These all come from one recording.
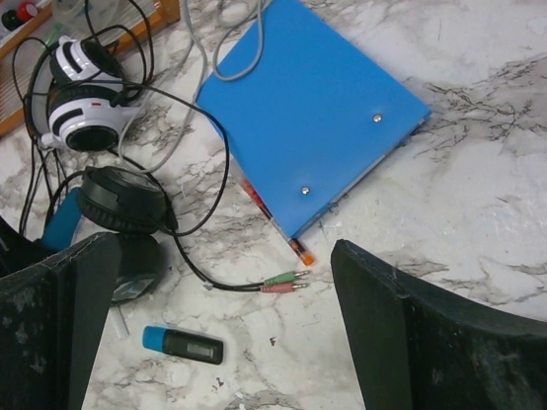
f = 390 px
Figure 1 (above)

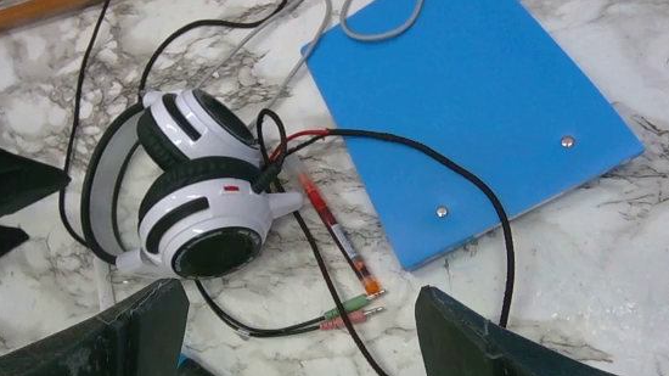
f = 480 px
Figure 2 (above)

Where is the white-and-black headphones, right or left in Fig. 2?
left
